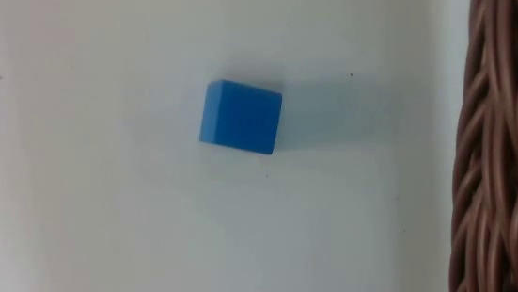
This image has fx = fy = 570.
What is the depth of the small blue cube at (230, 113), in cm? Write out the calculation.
True size ≈ 3.5 cm
Opposite edges: (204, 109), (278, 123)
Size in pixels = sqrt((278 - 204)^2 + (123 - 109)^2) = 75 px
Depth = focal length * true size / size in pixels = 570 * 3.5 / 75 = 26.6 cm
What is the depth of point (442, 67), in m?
0.333
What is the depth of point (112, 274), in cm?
27.3
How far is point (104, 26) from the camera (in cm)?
26.3
